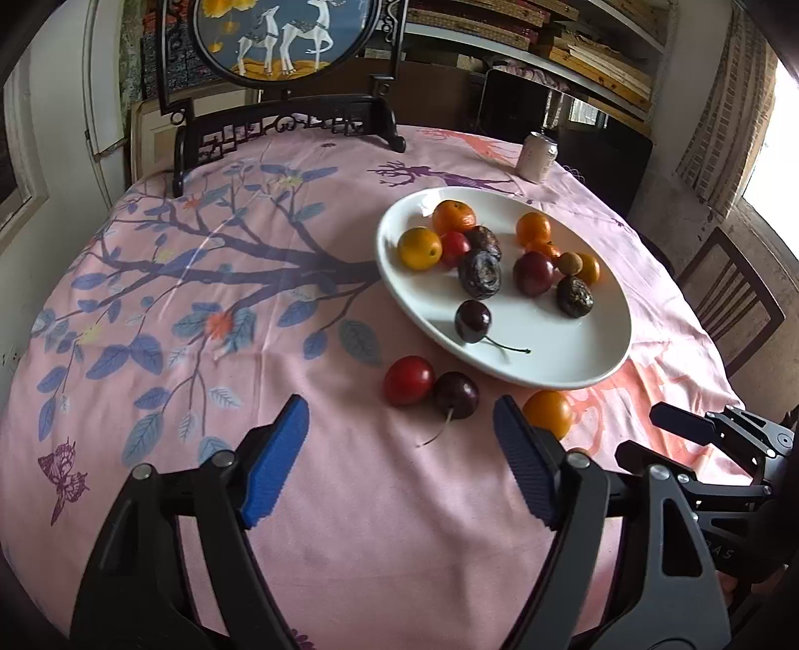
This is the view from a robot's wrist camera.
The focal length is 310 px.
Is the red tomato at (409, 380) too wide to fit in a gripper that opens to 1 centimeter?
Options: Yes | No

Yes

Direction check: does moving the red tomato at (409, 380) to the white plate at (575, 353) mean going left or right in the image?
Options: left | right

right

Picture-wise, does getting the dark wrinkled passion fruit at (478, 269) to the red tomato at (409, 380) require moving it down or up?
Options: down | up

down

